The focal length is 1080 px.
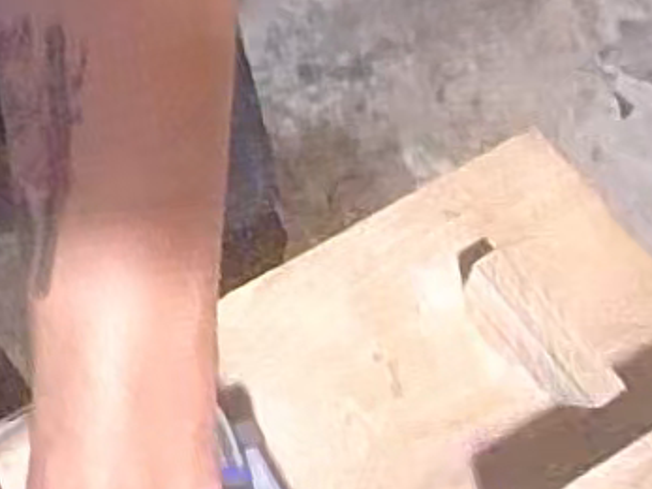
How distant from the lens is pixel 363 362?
1.520 feet

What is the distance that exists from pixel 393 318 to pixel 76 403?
203 millimetres

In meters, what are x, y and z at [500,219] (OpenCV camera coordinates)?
(0.076, -0.011, 0.492)

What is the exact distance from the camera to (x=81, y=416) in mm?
291

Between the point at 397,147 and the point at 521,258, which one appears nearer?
the point at 521,258

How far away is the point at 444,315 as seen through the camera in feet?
1.542

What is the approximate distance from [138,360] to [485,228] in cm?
23.5

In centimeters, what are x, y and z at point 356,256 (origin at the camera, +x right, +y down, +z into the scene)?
(1.2, 0.6, 48.0)

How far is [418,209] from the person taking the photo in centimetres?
49.1

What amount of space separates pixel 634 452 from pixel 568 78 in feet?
3.740

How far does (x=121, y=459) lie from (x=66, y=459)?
0.015 metres

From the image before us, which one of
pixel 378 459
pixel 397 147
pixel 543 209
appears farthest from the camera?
pixel 397 147

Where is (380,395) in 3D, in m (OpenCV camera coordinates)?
(0.022, 0.064, 0.456)

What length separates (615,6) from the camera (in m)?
1.499

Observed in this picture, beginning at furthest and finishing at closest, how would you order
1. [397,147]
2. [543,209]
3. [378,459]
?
[397,147]
[543,209]
[378,459]

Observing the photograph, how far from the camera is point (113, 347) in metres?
0.291

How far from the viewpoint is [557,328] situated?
459mm

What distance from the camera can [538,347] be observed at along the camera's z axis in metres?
0.456

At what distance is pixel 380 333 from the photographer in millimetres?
466

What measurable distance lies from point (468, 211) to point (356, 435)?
0.375 ft

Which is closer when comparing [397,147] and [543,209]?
[543,209]

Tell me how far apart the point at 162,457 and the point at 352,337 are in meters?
0.182
